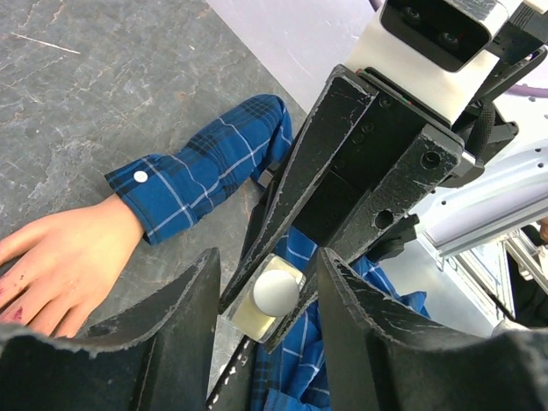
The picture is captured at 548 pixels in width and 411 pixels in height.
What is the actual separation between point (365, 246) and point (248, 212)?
0.348 metres

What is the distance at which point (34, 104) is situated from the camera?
0.387m

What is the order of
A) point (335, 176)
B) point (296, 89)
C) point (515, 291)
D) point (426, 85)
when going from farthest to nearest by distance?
point (515, 291), point (296, 89), point (335, 176), point (426, 85)

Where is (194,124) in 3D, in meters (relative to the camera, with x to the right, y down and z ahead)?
(-0.111, -0.113, 0.529)

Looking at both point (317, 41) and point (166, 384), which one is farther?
point (317, 41)

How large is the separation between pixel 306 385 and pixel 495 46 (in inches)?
13.71

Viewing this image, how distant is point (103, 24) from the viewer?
509mm

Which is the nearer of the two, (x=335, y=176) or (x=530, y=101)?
(x=335, y=176)

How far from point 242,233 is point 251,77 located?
0.335 metres

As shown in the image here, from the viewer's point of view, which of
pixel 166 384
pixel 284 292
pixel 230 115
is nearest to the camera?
pixel 166 384

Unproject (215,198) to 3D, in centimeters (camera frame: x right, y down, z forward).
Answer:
(-6.7, -0.7, 43.5)

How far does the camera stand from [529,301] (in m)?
1.357

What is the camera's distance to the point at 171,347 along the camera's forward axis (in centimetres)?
7.1

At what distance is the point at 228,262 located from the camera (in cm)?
45.1

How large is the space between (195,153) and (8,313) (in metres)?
0.245

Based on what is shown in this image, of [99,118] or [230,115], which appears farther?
[230,115]

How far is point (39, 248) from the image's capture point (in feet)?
0.970

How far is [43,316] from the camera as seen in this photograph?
0.920ft

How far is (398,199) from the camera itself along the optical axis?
0.168m

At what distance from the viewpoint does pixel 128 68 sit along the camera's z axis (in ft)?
1.634

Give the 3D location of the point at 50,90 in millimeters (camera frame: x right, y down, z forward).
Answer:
(-241, -125, 407)

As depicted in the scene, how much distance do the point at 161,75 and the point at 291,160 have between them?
0.425 m

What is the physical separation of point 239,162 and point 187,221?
0.139 meters
